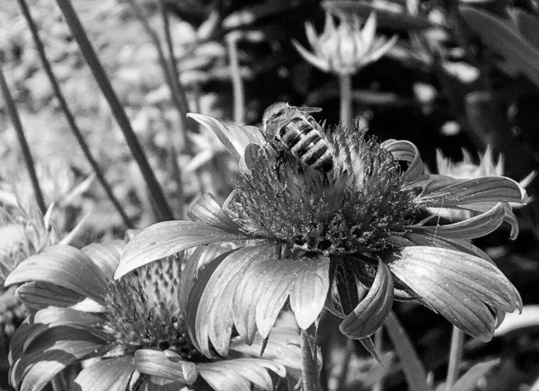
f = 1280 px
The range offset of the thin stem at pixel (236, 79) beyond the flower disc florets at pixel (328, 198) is 5.6 inches.
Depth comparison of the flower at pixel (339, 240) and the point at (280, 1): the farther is the point at (280, 1).
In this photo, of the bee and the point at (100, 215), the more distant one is the point at (100, 215).
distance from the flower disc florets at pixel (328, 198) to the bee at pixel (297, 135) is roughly 0.4 inches
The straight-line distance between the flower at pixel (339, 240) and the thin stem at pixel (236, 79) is 6.0 inches.
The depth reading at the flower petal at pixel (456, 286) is 7.0 inches.
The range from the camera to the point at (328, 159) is 7.4 inches.
